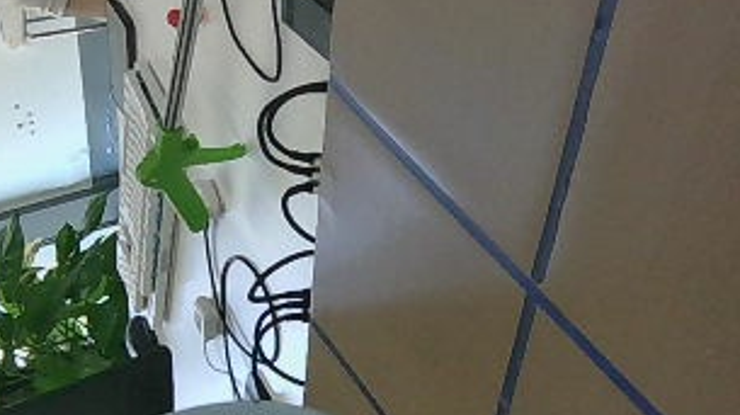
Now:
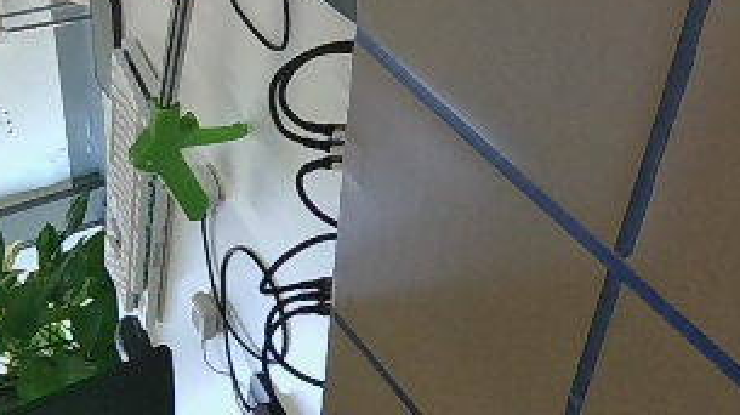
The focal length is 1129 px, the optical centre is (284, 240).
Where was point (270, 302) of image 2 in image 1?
[261, 309]
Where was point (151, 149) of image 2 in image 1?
[156, 168]
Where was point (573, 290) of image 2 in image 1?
[501, 309]
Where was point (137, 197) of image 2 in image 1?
[146, 207]
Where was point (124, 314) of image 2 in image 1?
[134, 314]
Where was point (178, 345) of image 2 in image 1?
[181, 346]
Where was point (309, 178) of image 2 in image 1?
[293, 200]
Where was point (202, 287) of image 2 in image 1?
[204, 292]
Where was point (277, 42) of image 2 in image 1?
[271, 74]
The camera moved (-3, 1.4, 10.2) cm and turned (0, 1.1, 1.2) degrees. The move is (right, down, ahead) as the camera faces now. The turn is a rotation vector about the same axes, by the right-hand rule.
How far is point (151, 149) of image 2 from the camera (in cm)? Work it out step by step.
Same point in image 1: (156, 168)
Lens distortion: small
With the camera's turn undone = (156, 168) rotated by (0, -1.1, -1.2) degrees = (133, 171)
Parallax in y = 171 − 149 = 22 px
Pixels from centre = 171 − 240 = -69 px
Depth = (focal length × move down − pixels from centre × move ahead) / parallax = (1129 × 1.4 − (-69) × 10.2) / 22 = (1580.6 − (-703.8)) / 22 = 2284.4 / 22 = 103.8 cm
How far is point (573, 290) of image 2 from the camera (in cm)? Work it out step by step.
Same point in image 1: (501, 309)
Lens distortion: small
With the camera's turn undone = (501, 309) rotated by (0, -1.1, -1.2) degrees = (480, 304)
Parallax in x = 480 − 573 = -93 px
Pixels from centre = 480 − 284 = 196 px
Depth = (focal length × move right − pixels from centre × move ahead) / parallax = (1129 × (-3) − 196 × 10.2) / (-93) = (-3387 − 1999.2) / (-93) = -5386.2 / (-93) = 57.9 cm
